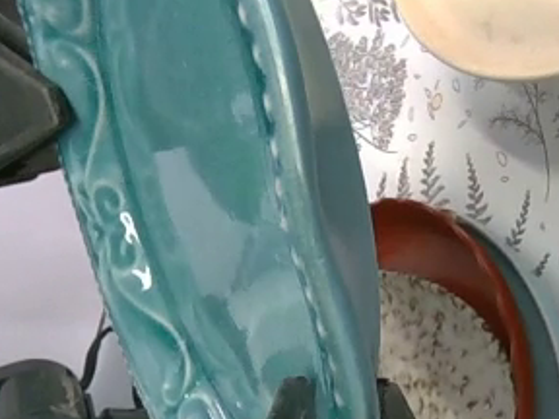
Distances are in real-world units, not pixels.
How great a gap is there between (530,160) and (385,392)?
0.598ft

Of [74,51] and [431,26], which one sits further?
[431,26]

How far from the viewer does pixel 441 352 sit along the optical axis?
0.286 metres

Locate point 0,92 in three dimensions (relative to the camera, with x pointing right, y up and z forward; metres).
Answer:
(-0.090, 0.037, 0.264)

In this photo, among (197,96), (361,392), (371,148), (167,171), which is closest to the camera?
(361,392)

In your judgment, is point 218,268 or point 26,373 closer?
point 218,268

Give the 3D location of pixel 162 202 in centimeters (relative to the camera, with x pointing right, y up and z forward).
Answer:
(-3.6, 0.1, 24.3)

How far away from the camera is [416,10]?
0.936 ft

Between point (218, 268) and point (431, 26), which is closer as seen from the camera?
point (218, 268)

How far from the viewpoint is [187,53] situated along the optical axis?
0.194 metres

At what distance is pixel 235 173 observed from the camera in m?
0.190

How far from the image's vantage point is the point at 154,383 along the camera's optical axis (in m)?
0.253

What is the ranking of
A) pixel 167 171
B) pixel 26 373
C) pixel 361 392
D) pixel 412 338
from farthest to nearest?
1. pixel 26 373
2. pixel 412 338
3. pixel 167 171
4. pixel 361 392

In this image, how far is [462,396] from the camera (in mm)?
271

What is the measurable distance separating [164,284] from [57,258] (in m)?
0.566

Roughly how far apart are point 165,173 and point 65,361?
667mm

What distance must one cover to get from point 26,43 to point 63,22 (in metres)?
0.046

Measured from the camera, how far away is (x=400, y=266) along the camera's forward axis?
0.318 m

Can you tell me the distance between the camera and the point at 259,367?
198mm

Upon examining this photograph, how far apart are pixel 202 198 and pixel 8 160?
0.091 metres

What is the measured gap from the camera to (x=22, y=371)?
49.8 centimetres

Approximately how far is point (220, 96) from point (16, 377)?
370 millimetres

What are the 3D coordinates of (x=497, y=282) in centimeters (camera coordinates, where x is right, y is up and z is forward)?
(7.5, -2.5, 25.5)
